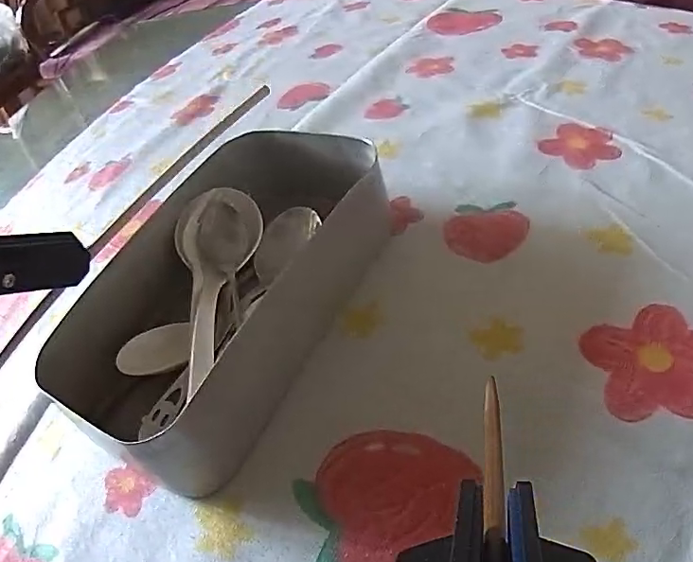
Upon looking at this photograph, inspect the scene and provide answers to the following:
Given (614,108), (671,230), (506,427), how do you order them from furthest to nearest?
1. (614,108)
2. (671,230)
3. (506,427)

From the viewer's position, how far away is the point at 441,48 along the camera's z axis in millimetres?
524

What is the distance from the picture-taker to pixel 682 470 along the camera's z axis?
198 millimetres

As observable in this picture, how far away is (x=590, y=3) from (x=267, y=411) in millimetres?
550

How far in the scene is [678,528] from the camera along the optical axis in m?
0.183

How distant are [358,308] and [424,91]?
23.8cm

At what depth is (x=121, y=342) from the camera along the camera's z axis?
0.329 m

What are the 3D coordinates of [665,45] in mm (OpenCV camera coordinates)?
(277, -230, 452)

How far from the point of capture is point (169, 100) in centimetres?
61.4

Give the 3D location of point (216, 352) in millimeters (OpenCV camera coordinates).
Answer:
(-67, 34, 292)

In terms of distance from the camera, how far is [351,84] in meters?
0.507

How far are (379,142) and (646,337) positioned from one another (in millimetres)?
248

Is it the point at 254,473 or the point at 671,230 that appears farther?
the point at 671,230

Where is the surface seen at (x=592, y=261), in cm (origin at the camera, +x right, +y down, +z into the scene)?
(12.9, -1.2, 29.0)

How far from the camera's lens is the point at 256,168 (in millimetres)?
383

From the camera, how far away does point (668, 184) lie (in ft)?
1.045

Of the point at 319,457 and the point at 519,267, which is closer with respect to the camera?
the point at 319,457

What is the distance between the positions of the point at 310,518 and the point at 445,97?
1.118 feet

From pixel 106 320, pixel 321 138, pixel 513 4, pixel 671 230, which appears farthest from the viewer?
pixel 513 4

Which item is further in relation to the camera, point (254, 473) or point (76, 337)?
point (76, 337)

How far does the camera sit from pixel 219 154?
1.206 ft

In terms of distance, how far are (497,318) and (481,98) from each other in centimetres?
22.7

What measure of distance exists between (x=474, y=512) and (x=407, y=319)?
19.7cm
